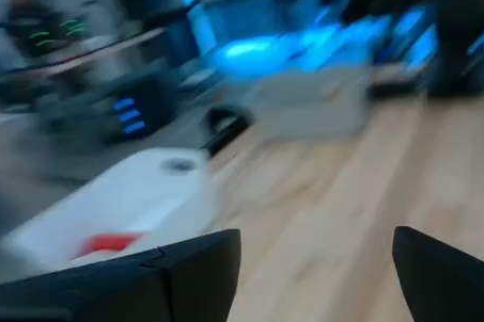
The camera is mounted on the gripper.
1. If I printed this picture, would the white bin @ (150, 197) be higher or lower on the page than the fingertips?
Higher.
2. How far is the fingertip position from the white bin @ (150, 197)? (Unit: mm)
Roughly 441 mm.
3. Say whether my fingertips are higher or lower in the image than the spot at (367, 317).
Higher.
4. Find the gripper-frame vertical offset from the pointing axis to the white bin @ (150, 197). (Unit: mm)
Down: 134 mm.
